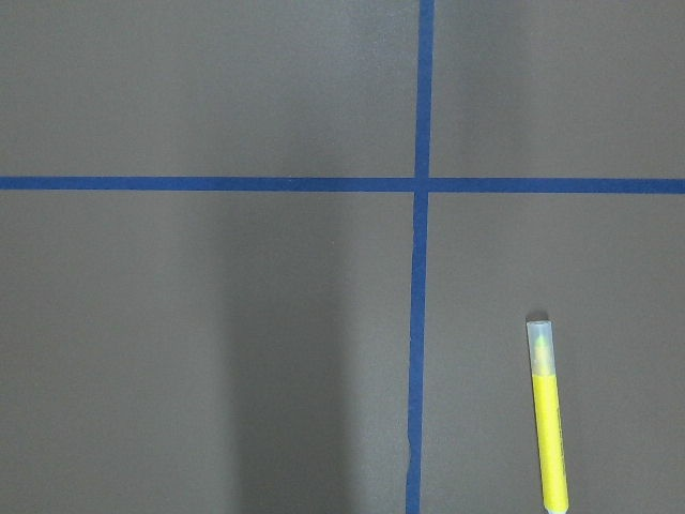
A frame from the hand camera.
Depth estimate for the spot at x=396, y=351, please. It's about 14.0 inches away.
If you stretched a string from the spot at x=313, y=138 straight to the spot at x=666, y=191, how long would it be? ~9.6 inches
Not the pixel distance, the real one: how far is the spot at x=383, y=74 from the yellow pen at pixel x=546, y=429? Approximately 10.7 inches.
